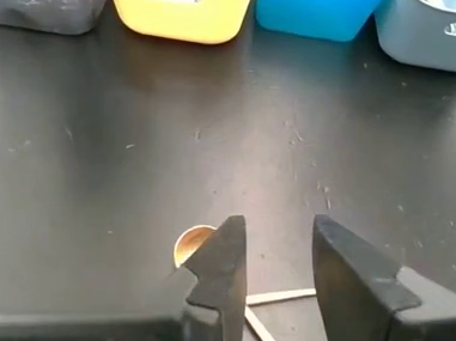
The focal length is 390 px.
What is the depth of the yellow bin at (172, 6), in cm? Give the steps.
Physical size ≈ 12.0 cm
Edge pixels: (115, 3), (248, 3)
Size in pixels = 248 - 115 = 133 px
Depth = focal length * physical size / size in pixels = 390 * 12.0 / 133 = 35.2 cm
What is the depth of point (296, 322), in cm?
26.7
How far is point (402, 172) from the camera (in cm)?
34.3
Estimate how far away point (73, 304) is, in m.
0.255
